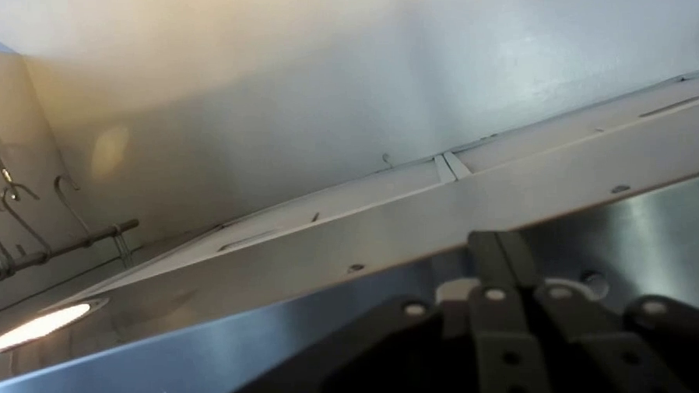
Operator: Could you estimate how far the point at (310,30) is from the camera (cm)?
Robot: About 66 cm from the camera.
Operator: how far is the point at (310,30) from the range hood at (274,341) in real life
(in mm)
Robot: Approximately 527 mm.
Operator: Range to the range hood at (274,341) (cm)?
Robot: Its depth is about 19 cm.
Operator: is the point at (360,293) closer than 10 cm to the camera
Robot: No
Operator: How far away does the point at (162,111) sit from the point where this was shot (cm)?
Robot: The point at (162,111) sits about 68 cm away.
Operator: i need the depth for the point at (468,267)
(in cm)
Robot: Its depth is about 18 cm.
